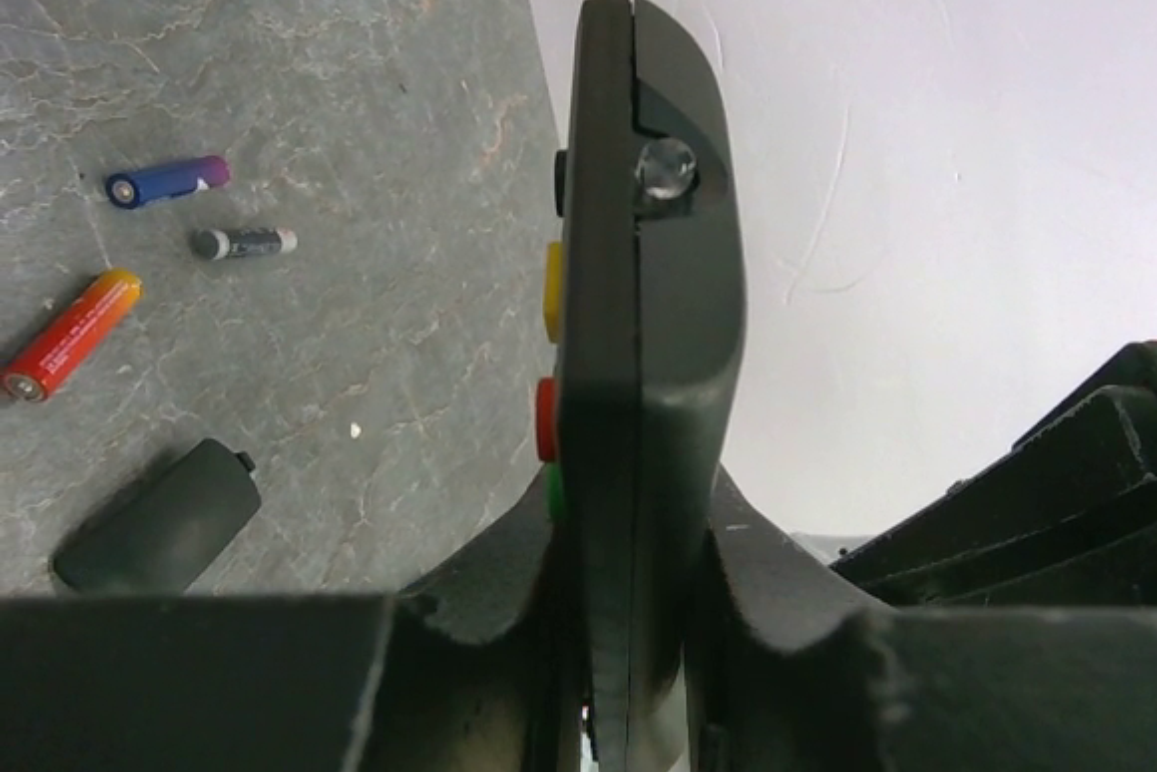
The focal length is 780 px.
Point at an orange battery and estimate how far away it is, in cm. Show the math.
Position in the image: (42, 368)
Endpoints: (14, 395), (134, 275)
Apparent size = √((134 - 14)² + (395 - 275)²) = 170 px
Actual size ≈ 4.3 cm
Depth = focal length × actual size / apparent size = 780 × 4.3 / 170 = 19.7 cm
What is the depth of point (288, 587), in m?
0.264
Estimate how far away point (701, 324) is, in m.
0.062
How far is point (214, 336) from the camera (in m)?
0.250
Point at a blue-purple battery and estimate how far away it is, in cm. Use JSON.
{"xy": [170, 180], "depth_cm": 23.1}
